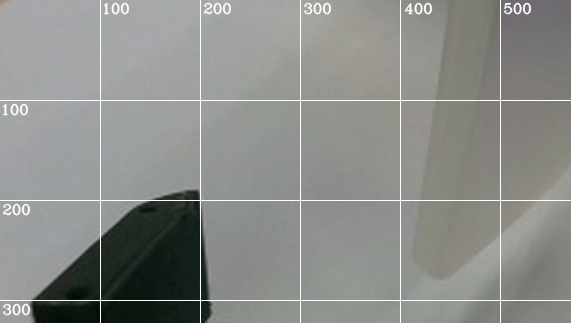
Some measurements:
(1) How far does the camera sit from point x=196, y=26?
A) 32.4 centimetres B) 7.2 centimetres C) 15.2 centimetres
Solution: A
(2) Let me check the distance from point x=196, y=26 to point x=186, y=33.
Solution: 0.8 centimetres
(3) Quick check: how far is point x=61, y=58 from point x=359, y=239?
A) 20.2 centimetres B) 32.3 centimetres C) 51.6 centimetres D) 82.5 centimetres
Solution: A
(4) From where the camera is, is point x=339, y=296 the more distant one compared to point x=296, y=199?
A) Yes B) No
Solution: B
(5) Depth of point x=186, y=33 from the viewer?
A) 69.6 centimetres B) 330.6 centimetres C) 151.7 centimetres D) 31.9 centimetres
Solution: D
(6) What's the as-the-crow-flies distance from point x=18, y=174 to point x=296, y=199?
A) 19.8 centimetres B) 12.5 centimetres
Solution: B
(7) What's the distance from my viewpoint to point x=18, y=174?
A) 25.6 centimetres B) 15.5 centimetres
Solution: A
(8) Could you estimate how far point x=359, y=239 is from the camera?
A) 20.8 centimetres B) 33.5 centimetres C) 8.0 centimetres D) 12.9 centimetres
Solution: A
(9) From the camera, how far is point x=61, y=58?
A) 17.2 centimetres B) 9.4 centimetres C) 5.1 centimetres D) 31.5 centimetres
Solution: D
